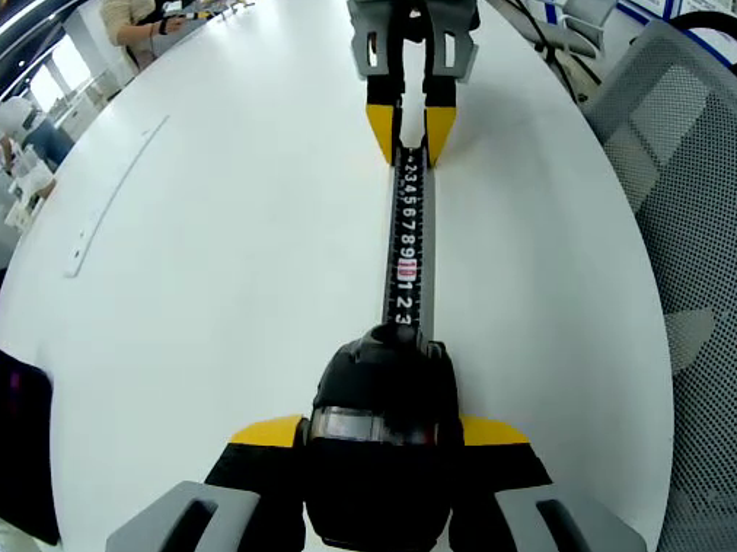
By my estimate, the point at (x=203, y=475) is 14.7 cm from the camera.
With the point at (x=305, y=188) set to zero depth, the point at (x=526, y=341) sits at -7.9 cm.
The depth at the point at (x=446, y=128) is 19.7 cm.
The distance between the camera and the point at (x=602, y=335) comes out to 15.2 cm.
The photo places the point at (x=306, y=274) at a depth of 20.3 cm.
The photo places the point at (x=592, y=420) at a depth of 13.3 cm.
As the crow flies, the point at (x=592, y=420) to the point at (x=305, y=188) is 26.5 cm.
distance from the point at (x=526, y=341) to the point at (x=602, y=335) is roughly 5.6 cm
